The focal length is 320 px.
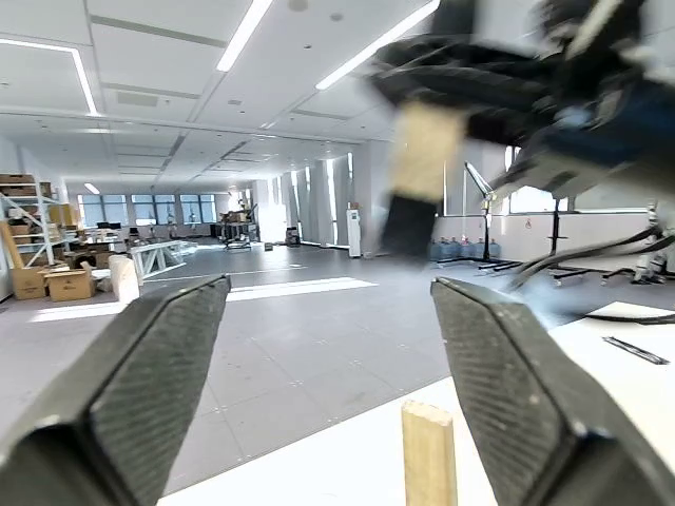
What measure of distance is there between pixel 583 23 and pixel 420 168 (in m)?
0.087

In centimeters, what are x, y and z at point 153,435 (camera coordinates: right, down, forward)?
(-3.6, 3.2, 6.2)

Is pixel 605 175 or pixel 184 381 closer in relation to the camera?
pixel 184 381

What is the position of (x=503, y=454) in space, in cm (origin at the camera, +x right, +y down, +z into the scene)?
(3.3, 3.6, 6.3)

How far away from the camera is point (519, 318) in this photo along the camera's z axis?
6.6cm

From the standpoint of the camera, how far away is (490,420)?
0.067m

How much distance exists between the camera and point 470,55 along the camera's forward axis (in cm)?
15.0

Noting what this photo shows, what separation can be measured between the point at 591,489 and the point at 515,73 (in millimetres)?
160

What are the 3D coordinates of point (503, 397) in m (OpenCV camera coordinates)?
(0.033, 0.025, 0.063)

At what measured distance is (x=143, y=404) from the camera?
60 millimetres

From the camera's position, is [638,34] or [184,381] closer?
[184,381]

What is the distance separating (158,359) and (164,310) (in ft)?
0.034

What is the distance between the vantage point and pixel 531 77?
5.50 inches

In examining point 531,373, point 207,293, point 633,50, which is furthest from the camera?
point 633,50

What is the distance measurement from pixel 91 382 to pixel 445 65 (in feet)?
0.546

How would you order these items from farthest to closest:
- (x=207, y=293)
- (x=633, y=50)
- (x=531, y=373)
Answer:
(x=633, y=50) → (x=207, y=293) → (x=531, y=373)

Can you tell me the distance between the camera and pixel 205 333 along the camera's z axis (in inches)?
3.37

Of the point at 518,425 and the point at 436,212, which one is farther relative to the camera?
the point at 436,212

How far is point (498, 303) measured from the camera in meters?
0.071

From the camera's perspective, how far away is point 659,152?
112 mm

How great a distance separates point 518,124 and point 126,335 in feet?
0.512

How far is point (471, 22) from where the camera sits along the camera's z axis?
0.167 metres

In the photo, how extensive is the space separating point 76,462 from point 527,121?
6.71 inches
